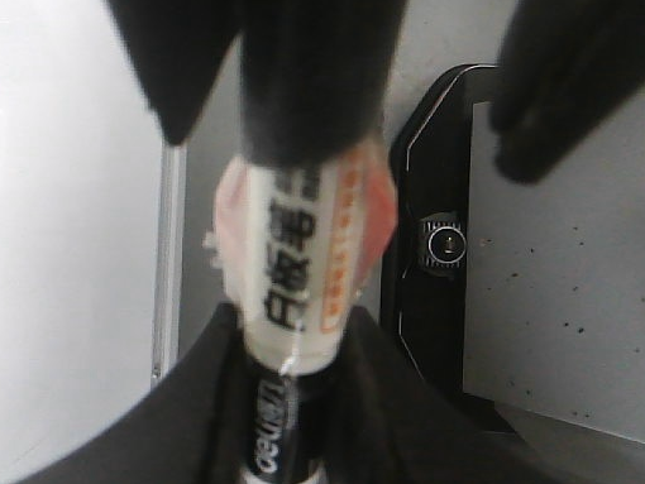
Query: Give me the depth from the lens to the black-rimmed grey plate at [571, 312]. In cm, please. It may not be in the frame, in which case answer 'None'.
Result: 59.8
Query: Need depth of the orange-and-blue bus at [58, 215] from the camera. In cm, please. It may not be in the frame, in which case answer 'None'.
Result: None
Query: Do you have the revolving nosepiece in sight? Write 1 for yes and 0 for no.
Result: 0
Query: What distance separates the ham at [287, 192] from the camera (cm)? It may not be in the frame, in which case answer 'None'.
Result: None
